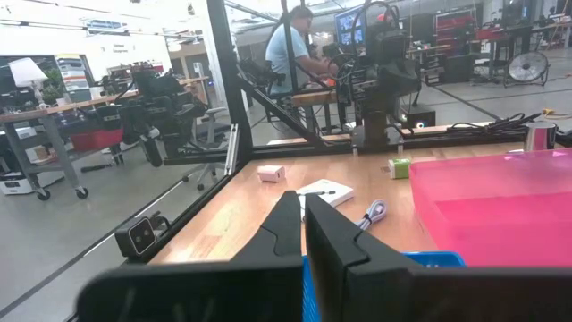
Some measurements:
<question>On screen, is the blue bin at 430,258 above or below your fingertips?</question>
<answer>Below.</answer>
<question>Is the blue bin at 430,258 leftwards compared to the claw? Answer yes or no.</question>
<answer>No.</answer>
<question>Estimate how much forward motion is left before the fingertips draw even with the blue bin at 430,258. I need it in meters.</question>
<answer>About 0.126 m.</answer>
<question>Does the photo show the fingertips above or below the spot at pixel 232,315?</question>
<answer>Above.</answer>
